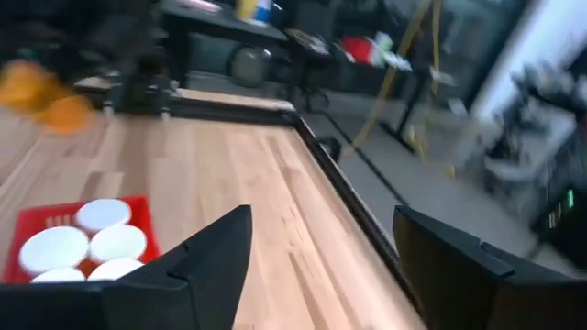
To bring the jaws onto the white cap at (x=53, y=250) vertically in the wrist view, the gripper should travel ninety-nine millimetres down.
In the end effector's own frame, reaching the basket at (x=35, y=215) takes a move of two hundred seventy-five millimetres left, ninety-five millimetres down and one hundred sixty-two millimetres forward.
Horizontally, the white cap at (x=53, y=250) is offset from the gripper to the left.
